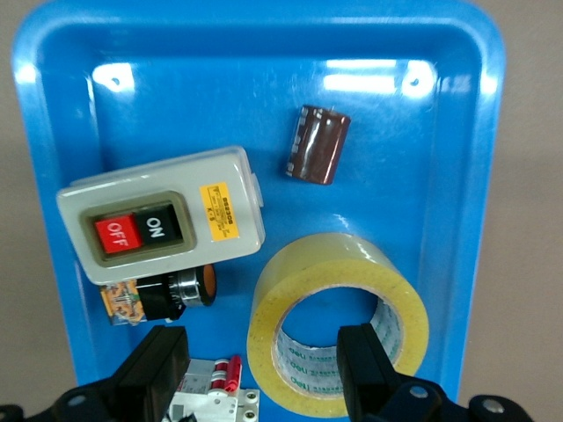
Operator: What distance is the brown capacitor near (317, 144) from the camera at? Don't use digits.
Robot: Twenty centimetres
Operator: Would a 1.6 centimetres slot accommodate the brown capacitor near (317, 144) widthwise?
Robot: No
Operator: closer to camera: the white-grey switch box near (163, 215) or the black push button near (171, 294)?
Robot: The white-grey switch box
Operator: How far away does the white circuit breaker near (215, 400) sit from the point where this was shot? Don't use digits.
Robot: Twenty-three centimetres
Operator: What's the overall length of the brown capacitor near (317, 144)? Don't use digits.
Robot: Four centimetres
